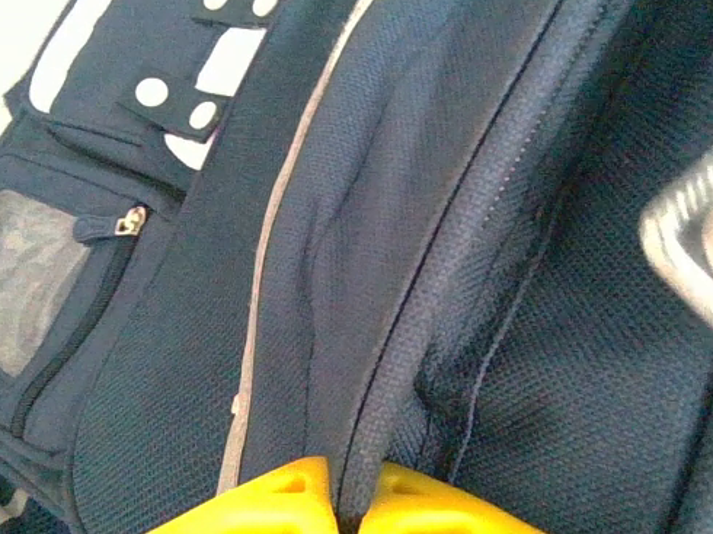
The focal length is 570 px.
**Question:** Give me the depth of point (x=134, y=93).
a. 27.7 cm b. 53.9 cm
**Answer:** a.

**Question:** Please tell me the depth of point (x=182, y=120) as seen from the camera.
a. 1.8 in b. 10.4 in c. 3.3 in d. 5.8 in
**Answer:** b.

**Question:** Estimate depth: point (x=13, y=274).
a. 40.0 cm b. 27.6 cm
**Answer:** b.

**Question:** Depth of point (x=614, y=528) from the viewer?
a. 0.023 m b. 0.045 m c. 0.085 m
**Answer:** c.

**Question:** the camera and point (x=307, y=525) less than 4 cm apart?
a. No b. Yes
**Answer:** a.

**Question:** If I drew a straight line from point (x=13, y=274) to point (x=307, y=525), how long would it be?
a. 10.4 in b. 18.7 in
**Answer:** a.

